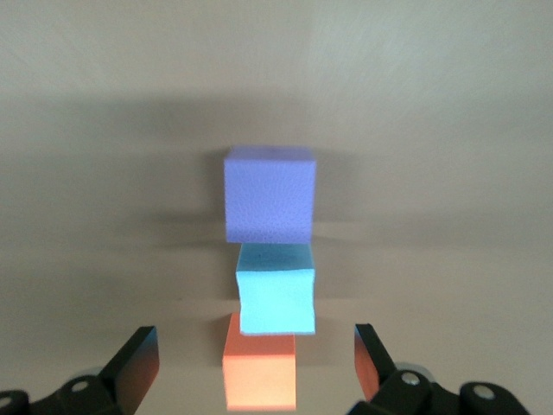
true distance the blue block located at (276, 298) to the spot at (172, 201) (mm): 132
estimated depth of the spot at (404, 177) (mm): 275
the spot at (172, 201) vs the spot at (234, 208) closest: spot at (234, 208)
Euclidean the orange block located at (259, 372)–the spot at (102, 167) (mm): 214
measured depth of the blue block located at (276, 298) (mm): 209
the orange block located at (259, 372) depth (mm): 277
